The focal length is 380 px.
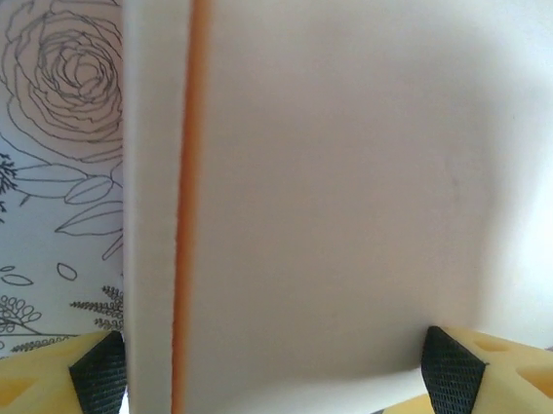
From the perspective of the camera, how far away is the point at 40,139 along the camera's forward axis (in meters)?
0.081

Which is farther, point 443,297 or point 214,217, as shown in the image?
point 443,297

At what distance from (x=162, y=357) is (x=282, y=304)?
0.085ft

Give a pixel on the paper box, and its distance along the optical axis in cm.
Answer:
(341, 169), 7.9 cm

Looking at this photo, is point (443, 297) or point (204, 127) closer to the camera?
point (204, 127)

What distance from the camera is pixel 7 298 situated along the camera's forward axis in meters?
0.085

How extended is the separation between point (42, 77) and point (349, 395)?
0.099 metres

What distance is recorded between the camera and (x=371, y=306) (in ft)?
0.286

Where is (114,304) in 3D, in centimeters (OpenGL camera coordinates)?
(-4.2, -2.5, -9.7)

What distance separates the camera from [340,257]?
0.271 ft

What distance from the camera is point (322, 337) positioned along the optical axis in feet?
0.276

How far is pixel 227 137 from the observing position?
71 millimetres

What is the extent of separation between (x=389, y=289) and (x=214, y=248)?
43mm

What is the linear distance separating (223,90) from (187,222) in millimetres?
26

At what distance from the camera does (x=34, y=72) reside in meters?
0.077

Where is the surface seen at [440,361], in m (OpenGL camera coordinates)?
(0.037, -0.035, -0.086)

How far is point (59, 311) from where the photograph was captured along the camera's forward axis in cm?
9.2
